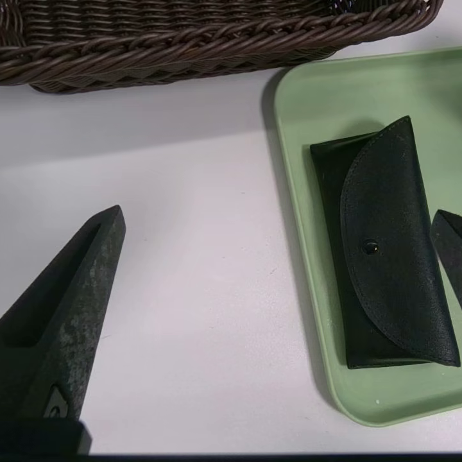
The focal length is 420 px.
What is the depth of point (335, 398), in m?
0.283
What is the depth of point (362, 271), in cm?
27.5
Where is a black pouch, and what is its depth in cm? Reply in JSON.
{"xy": [397, 325], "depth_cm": 26.8}
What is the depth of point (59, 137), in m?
0.299
